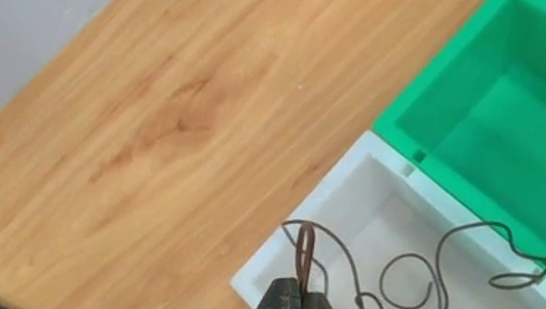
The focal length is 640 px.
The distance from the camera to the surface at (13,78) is 58.1cm.
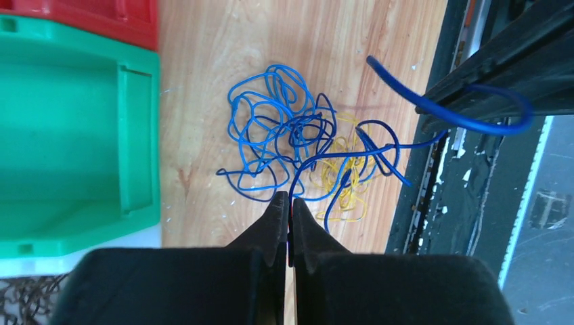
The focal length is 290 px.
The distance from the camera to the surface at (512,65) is 8.4cm.
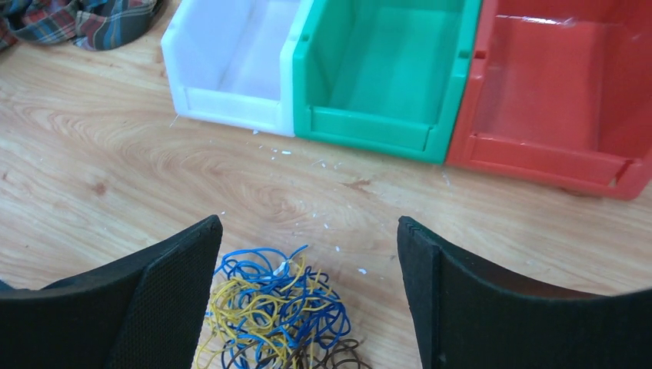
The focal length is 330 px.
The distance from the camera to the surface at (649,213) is 23.4cm.
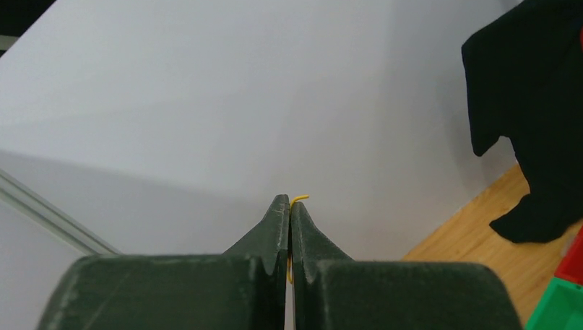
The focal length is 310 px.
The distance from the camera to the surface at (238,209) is 71.9cm.
